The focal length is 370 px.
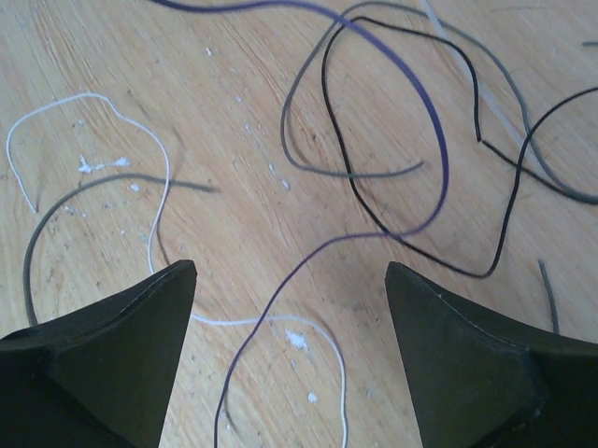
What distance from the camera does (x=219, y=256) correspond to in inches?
9.89

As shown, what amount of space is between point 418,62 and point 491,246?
15.0 cm

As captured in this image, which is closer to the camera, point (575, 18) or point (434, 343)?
point (434, 343)

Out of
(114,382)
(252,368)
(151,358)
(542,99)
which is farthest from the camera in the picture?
(542,99)

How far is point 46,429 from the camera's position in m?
0.067

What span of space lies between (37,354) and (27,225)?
258mm

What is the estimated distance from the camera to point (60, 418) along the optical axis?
0.224ft

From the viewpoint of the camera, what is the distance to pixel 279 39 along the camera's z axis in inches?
11.60

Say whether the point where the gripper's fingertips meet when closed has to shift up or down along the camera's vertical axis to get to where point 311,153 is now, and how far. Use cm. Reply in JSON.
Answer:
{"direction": "up", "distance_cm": 7.1}

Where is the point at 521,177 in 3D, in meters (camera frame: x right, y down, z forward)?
(0.152, -0.033, 0.251)

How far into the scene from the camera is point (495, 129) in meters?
0.262

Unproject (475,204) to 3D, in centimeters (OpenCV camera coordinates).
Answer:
(11.8, -1.5, 24.9)

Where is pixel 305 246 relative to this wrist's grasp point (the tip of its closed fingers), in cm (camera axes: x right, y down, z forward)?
(0.8, -0.4, 10.0)

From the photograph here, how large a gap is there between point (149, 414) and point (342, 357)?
14.4 centimetres

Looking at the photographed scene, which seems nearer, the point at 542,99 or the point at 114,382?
the point at 114,382

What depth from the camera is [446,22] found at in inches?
11.35

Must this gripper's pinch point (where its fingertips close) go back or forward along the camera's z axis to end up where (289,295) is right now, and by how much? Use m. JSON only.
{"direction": "forward", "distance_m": 0.092}

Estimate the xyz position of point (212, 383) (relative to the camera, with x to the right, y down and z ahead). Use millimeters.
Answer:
(-56, 99, 230)

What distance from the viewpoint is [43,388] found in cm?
6.3

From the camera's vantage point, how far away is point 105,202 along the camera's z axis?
0.267 metres

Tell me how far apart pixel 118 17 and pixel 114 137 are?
117 mm

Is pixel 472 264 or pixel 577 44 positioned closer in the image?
pixel 472 264

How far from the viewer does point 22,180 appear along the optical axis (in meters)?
0.276

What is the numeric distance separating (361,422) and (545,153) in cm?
21.9

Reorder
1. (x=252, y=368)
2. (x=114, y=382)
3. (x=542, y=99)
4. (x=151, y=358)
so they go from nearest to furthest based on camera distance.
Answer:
(x=114, y=382) < (x=151, y=358) < (x=252, y=368) < (x=542, y=99)

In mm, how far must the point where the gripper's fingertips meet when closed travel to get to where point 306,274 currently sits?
97

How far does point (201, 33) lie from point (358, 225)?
0.680 feet
